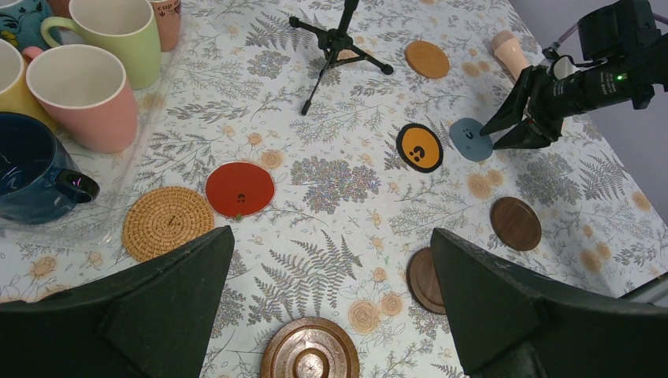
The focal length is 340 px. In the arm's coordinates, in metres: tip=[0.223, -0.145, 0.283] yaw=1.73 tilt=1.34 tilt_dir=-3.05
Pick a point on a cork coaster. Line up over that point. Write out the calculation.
Cork coaster: at (170, 216)
Going straight down, the gripper lands at: (269, 312)
Gap right in the picture: about -0.124 m
Gap up in the picture: about 0.102 m
Picture right, in the arm's axes = (cos(yaw), sin(yaw)) = (cos(1.73), sin(1.73)) = (-0.159, 0.987)
Picture up, in the arm's axes = (-sin(yaw), cos(yaw)) = (-0.987, -0.159)
Move = gap right * picture right + gap up * picture up = -0.124 * (-0.159, 0.987) + 0.102 * (-0.987, -0.159) = (-0.081, -0.139) m
Target = tip + move = (0.223, -0.145) + (-0.081, -0.139) = (0.142, -0.284) m
Distance to move = sqrt((-0.081)^2 + (-0.139)^2) = 0.161 m
Lined up already (within 0.02 m)? 0.161 >= 0.02, so no
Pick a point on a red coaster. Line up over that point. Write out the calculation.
Red coaster: at (239, 188)
Going straight down, the gripper lands at: (269, 312)
Gap right in the picture: about -0.051 m
Gap up in the picture: about 0.149 m
Picture right, in the arm's axes = (cos(yaw), sin(yaw)) = (cos(1.73), sin(1.73)) = (-0.159, 0.987)
Picture up, in the arm's axes = (-sin(yaw), cos(yaw)) = (-0.987, -0.159)
Move = gap right * picture right + gap up * picture up = -0.051 * (-0.159, 0.987) + 0.149 * (-0.987, -0.159) = (-0.139, -0.074) m
Target = tip + move = (0.223, -0.145) + (-0.139, -0.074) = (0.084, -0.219) m
Distance to move = sqrt((-0.139)^2 + (-0.074)^2) = 0.157 m
Lined up already (within 0.02 m)? 0.157 >= 0.02, so no
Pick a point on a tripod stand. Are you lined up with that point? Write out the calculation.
Tripod stand: at (335, 41)
Going straight down, the gripper lands at: (269, 312)
Gap right in the picture: about 0.057 m
Gap up in the picture: about 0.378 m
Picture right, in the arm's axes = (cos(yaw), sin(yaw)) = (cos(1.73), sin(1.73)) = (-0.159, 0.987)
Picture up, in the arm's axes = (-sin(yaw), cos(yaw)) = (-0.987, -0.159)
Move = gap right * picture right + gap up * picture up = 0.057 * (-0.159, 0.987) + 0.378 * (-0.987, -0.159) = (-0.382, -0.004) m
Target = tip + move = (0.223, -0.145) + (-0.382, -0.004) = (-0.159, -0.149) m
Distance to move = sqrt((-0.382)^2 + (-0.004)^2) = 0.382 m
Lined up (within 0.02 m)? 0.382 >= 0.02, so no
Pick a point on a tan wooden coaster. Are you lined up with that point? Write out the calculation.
Tan wooden coaster: at (309, 352)
Going straight down, the gripper lands at: (269, 312)
Gap right in the picture: about 0.048 m
Gap up in the picture: about -0.042 m
Picture right, in the arm's axes = (cos(yaw), sin(yaw)) = (cos(1.73), sin(1.73)) = (-0.159, 0.987)
Picture up, in the arm's axes = (-sin(yaw), cos(yaw)) = (-0.987, -0.159)
Move = gap right * picture right + gap up * picture up = 0.048 * (-0.159, 0.987) + (-0.042) * (-0.987, -0.159) = (0.034, 0.054) m
Target = tip + move = (0.223, -0.145) + (0.034, 0.054) = (0.257, -0.091) m
Distance to move = sqrt(0.034^2 + 0.054^2) = 0.064 m
Lined up (within 0.02 m)? 0.064 >= 0.02, so no
